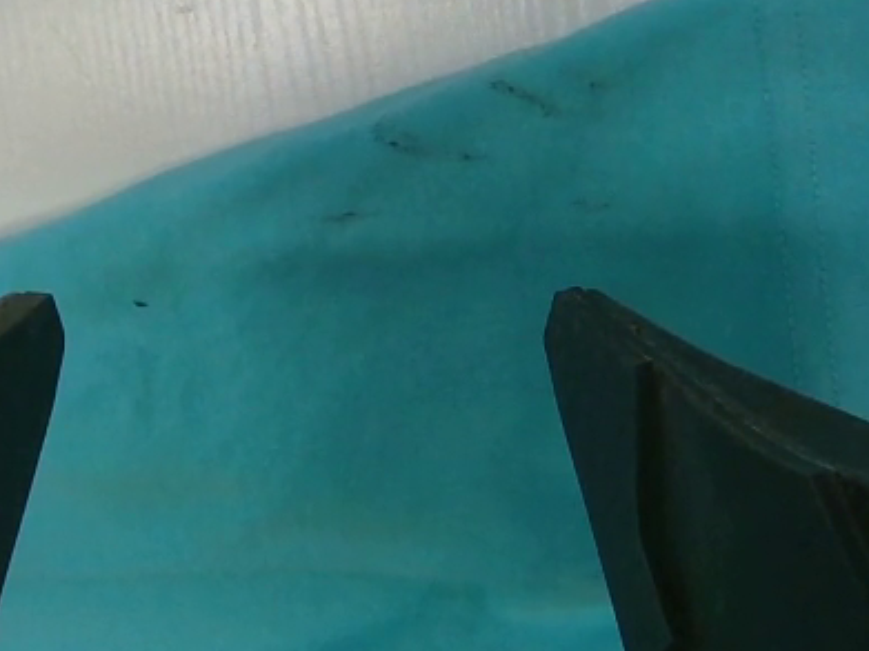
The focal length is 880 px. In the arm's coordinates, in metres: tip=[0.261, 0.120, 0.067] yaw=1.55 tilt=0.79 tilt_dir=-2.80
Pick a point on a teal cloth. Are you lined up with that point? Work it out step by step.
Teal cloth: pixel (303, 514)
Spot straight below the gripper: (382, 255)
Offset right in the picture ~ -0.021 m
Offset up in the picture ~ -0.066 m
Picture right, in the arm's axes = (cos(yaw), sin(yaw)) = (cos(1.55), sin(1.55)) = (0.021, 1.000)
Picture up, in the arm's axes = (-sin(yaw), cos(yaw)) = (-1.000, 0.021)
Move = offset right * picture right + offset up * picture up = -0.021 * (0.021, 1.000) + (-0.066) * (-1.000, 0.021) = (0.066, -0.022) m
New position = tip + move = (0.261, 0.120) + (0.066, -0.022) = (0.327, 0.098) m
Length of the move = sqrt(0.066**2 + (-0.022)**2) = 0.070 m
Lined up (within 0.02 m)? 0.070 >= 0.02, so no
